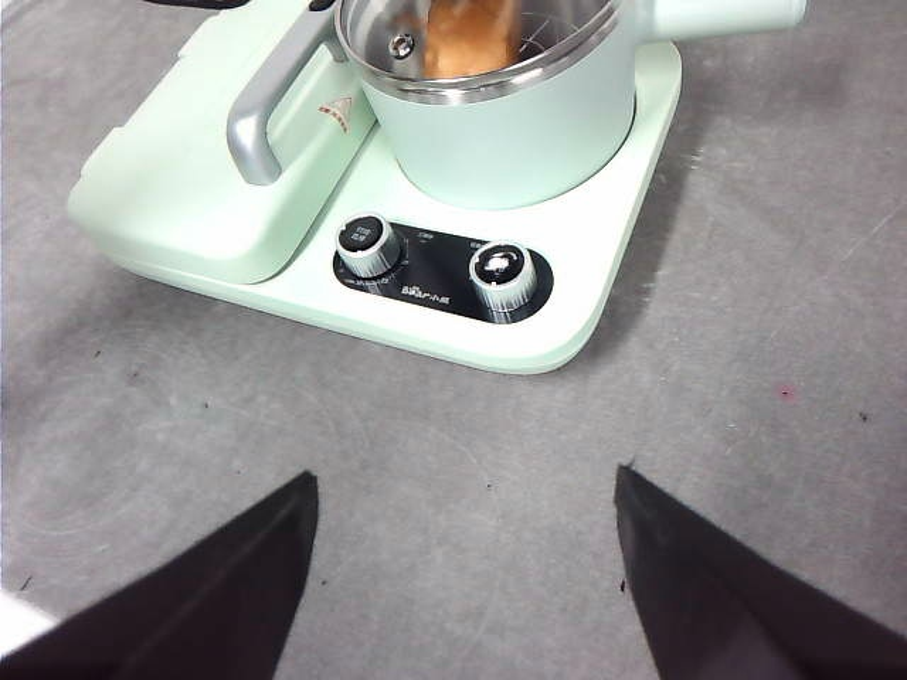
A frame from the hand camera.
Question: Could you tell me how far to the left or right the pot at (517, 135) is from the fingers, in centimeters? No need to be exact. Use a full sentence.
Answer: The left/right displacement of the pot at (517, 135) relative to the tool tip is 3 cm to the right.

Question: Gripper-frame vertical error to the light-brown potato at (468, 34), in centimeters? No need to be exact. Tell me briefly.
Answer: Go 10 cm up.

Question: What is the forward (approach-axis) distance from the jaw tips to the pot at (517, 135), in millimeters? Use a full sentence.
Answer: The forward offset of the pot at (517, 135) from the gripper's fingertips along the gripper's pointing direction is 239 mm.

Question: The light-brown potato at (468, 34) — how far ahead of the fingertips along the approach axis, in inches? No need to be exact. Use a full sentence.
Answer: In the pointing direction, the distance still to close between the jaws and the light-brown potato at (468, 34) is 10 in.

